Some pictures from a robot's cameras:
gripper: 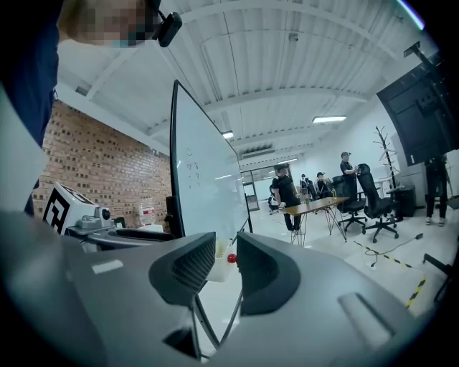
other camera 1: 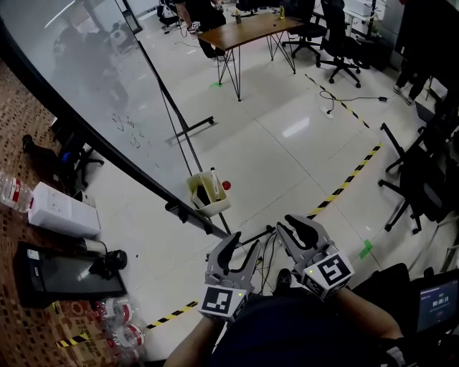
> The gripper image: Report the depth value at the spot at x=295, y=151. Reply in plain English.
From where the picture was taken, the spot at x=295, y=151 is about 3.45 metres away.
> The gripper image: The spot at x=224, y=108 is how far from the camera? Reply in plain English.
Measured from the camera, the spot at x=224, y=108 is 1.53 metres away.
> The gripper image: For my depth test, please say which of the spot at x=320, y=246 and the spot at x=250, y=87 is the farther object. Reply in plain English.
Between the spot at x=250, y=87 and the spot at x=320, y=246, the one that lies farther from the camera is the spot at x=250, y=87.
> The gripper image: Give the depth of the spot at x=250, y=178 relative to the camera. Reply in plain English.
The z-distance from the camera to the spot at x=250, y=178 is 4.04 metres.
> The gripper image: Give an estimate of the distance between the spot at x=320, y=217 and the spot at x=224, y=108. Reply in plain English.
The actual distance between the spot at x=320, y=217 and the spot at x=224, y=108 is close to 3.07 metres.
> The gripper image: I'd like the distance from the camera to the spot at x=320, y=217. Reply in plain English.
The distance between the camera and the spot at x=320, y=217 comes out to 2.07 metres.
